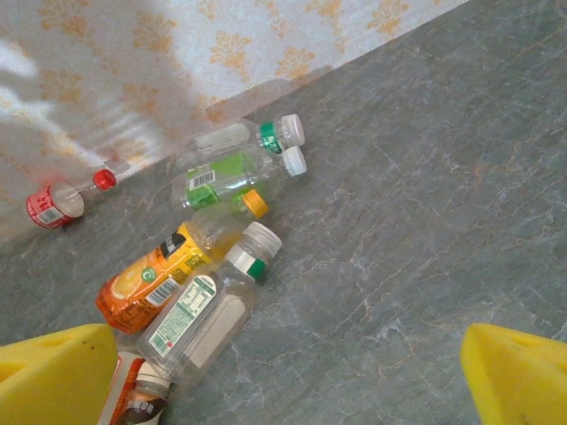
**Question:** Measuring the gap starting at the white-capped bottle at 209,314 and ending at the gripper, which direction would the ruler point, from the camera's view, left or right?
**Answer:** right

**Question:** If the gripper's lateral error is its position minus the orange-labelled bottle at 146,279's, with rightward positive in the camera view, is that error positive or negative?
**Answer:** positive

